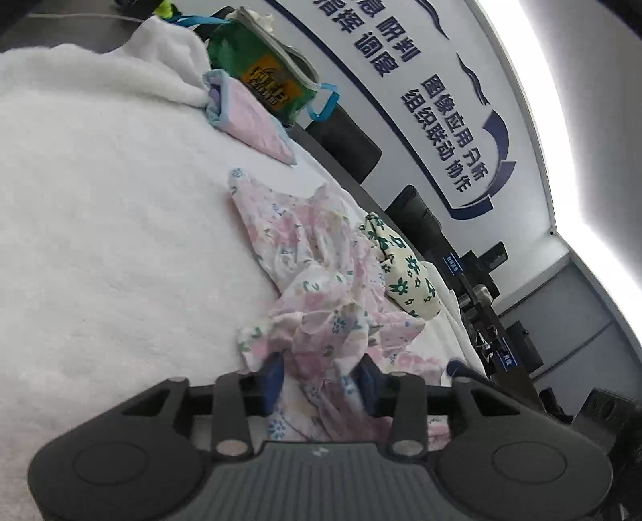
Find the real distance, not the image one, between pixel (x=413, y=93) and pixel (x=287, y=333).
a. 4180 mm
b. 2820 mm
b

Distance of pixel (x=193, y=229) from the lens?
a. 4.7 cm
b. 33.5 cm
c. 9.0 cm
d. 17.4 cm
d

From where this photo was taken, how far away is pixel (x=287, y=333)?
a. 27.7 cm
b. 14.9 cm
b

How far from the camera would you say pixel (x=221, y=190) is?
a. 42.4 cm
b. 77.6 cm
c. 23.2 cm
c

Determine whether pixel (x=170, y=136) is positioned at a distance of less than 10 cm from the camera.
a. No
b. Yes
a

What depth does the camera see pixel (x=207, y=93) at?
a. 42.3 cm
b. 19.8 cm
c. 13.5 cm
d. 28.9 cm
d

